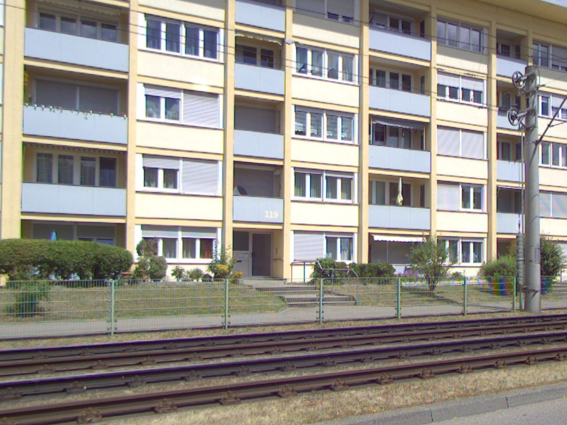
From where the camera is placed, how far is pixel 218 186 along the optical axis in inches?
884

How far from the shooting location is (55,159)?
21.5 metres

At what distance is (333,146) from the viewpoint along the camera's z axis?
2437cm

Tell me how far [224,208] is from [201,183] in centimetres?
131

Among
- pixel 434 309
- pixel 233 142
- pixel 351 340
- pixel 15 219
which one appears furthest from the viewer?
pixel 233 142

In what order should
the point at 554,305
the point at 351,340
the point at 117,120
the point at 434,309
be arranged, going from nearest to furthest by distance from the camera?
1. the point at 351,340
2. the point at 434,309
3. the point at 554,305
4. the point at 117,120

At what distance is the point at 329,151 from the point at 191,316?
12.4 meters

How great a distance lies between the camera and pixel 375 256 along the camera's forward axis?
25806 mm

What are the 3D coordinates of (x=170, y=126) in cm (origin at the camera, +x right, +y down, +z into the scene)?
(-440, -322, 2196)

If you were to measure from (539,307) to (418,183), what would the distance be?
11142 mm

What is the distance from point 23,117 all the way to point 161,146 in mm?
4751

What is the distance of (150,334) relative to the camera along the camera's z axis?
1133 centimetres

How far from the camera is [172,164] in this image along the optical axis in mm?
21985

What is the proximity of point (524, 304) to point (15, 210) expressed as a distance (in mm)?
17495

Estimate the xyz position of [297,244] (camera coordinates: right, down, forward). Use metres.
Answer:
(0.65, 1.35, 23.56)

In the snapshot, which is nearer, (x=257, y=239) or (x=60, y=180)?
(x=60, y=180)

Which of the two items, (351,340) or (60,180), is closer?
(351,340)

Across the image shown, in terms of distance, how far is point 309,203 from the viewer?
934 inches

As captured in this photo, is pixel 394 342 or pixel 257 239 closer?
pixel 394 342

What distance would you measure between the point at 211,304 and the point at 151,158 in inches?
326

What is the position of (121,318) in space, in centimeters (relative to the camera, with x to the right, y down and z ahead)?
(-391, 248, 1338)

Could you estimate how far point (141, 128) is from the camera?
21.5 m

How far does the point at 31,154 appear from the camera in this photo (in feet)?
69.2
